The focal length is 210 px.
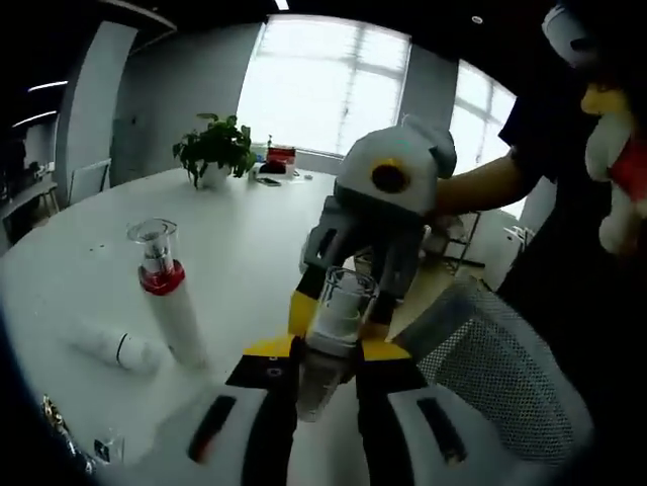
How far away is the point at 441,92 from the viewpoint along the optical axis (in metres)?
1.826

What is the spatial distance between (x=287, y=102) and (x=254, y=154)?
5.185 feet

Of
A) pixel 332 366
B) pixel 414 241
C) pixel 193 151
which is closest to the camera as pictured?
pixel 332 366

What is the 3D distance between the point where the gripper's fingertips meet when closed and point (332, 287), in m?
0.034

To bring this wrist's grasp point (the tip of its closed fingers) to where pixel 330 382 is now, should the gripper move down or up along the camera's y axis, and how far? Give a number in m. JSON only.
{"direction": "down", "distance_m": 0.032}

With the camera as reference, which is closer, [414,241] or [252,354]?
[252,354]

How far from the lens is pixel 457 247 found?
8.524 feet

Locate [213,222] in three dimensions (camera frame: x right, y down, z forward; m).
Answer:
(-0.315, -0.055, 0.529)

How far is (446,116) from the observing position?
1.956 meters

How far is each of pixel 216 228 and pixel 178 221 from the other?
130 millimetres

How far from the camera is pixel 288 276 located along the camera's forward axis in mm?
386

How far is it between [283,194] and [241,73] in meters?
2.095

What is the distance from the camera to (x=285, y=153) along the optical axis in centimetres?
149.7

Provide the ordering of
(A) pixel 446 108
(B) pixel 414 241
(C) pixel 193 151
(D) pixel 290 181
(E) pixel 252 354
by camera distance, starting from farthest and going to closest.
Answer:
(A) pixel 446 108 > (D) pixel 290 181 > (C) pixel 193 151 > (B) pixel 414 241 > (E) pixel 252 354

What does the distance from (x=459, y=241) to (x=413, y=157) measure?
8.460 feet

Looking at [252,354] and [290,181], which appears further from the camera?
[290,181]

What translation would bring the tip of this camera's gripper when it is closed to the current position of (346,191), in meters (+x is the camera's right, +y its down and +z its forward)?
(0.016, -0.088, 0.032)

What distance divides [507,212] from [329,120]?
2783 mm

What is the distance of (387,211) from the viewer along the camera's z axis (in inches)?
6.17

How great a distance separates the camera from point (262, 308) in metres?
0.301

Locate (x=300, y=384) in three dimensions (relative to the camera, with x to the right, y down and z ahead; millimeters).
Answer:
(-17, 87, 110)

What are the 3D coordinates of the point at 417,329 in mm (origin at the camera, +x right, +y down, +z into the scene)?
(104, 102, 220)

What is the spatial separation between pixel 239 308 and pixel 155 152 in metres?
3.071

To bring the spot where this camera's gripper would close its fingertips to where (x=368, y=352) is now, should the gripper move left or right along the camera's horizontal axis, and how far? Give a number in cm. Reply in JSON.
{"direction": "right", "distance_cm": 2.2}

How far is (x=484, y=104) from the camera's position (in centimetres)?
181.0

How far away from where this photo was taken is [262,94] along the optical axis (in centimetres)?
192.6

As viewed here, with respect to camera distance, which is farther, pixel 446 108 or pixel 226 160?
pixel 446 108
